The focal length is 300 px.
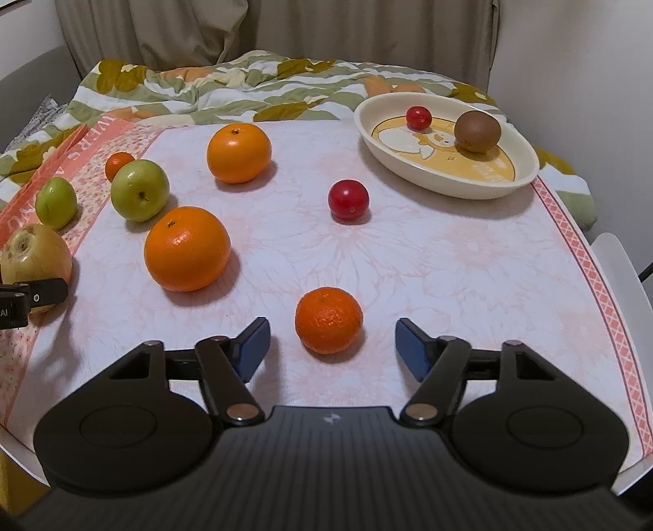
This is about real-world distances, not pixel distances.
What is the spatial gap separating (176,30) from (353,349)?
149.4cm

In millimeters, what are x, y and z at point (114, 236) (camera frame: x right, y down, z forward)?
(-190, -13, 219)

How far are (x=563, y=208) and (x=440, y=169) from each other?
5.51 inches

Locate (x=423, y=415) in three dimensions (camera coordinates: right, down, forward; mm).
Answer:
(19, 35, 56)

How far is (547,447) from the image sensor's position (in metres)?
0.037

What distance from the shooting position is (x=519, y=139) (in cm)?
28.5

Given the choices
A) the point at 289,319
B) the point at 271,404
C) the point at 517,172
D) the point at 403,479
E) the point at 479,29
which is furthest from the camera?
the point at 479,29

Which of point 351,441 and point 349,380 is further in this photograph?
point 349,380

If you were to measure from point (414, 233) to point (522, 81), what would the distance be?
1.112m

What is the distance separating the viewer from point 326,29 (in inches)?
44.23

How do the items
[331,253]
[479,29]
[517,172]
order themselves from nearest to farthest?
1. [331,253]
2. [517,172]
3. [479,29]

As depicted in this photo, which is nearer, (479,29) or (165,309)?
(165,309)

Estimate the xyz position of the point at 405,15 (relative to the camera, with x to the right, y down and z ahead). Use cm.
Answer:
(33.7, -105.8, 103.3)

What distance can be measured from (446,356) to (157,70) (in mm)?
1622

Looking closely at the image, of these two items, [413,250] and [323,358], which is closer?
[323,358]

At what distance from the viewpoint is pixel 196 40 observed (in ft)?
3.416

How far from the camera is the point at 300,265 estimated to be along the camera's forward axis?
20.4cm

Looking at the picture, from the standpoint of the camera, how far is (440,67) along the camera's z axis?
1.232 meters

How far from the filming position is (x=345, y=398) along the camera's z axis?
0.147 m

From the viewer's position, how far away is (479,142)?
27.9 cm

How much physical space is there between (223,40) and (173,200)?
1250 millimetres

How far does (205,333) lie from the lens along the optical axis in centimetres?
16.8

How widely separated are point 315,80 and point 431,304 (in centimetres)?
97.8
